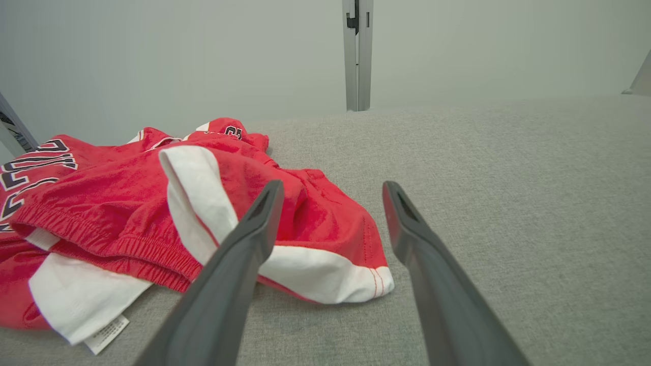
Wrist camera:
Input: In terms of depth, which comes first from the camera: the spot at (x=411, y=301) or the spot at (x=562, y=139)? Answer in JSON.
Output: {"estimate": "spot at (x=411, y=301)"}
Input: At what distance from the camera does the spot at (x=386, y=46) appear? I need it in inches. Answer in JSON.
Output: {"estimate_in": 27.0}
Input: how far the spot at (x=411, y=301) from the spot at (x=551, y=305)
I need it in inches. Answer in JSON.
Output: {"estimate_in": 3.7}
Input: Estimate, in the real 3D scene, the distance from the spot at (x=562, y=139) to the spot at (x=386, y=46). I need it in inches. Answer in JSON.
Output: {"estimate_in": 20.1}
Input: How far does the spot at (x=427, y=212) sit from the spot at (x=546, y=235)? I need it in inches. Answer in JSON.
Output: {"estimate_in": 3.7}
